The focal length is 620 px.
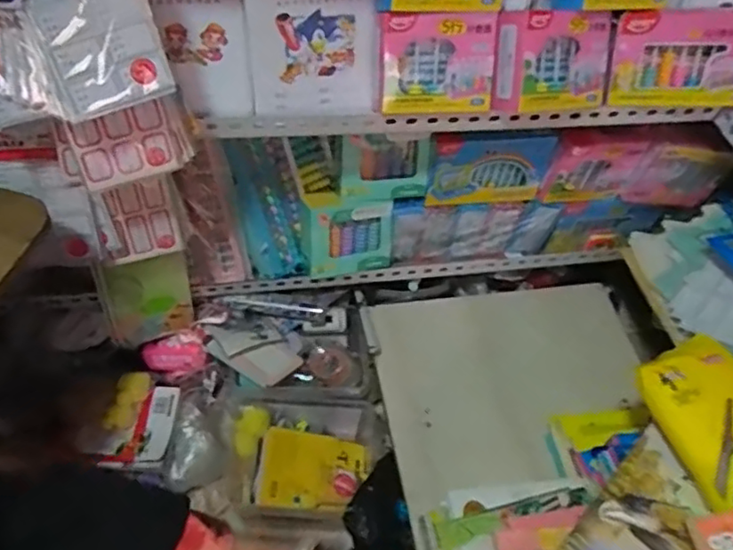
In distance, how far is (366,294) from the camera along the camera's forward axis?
975 millimetres

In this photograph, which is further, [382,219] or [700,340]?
[382,219]

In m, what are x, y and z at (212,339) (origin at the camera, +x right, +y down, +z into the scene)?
(-0.223, 0.092, 0.876)

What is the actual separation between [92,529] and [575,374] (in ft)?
2.577

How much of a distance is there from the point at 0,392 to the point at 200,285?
322 mm

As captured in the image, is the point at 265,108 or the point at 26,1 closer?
the point at 26,1

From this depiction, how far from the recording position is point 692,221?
95.9 cm

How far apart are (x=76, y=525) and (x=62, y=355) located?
0.546 m

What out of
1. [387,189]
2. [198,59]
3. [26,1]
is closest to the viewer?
[26,1]

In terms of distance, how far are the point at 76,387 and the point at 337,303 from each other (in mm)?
416

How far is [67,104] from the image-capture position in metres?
0.531

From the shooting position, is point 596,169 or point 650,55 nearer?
point 650,55

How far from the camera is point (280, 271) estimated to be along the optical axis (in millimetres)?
932

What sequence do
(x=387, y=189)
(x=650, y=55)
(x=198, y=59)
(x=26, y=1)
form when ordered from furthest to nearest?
(x=387, y=189)
(x=650, y=55)
(x=198, y=59)
(x=26, y=1)

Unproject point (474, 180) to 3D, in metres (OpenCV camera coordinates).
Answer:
(0.151, -0.135, 0.886)

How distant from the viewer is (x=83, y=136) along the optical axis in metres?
0.549

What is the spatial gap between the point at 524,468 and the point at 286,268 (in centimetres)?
46.7

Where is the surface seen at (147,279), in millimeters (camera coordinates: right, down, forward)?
(-279, 5, 763)

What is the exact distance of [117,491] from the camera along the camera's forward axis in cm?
40.3

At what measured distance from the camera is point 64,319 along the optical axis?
856mm

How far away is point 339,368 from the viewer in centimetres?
84.3

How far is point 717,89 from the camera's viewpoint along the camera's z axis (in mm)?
755

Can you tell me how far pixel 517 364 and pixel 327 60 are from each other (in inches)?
22.27
